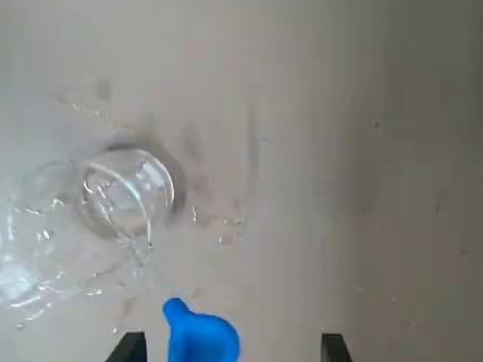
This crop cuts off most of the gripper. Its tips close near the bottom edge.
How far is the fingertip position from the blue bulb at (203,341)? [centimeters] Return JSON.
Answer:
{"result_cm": 6.3}
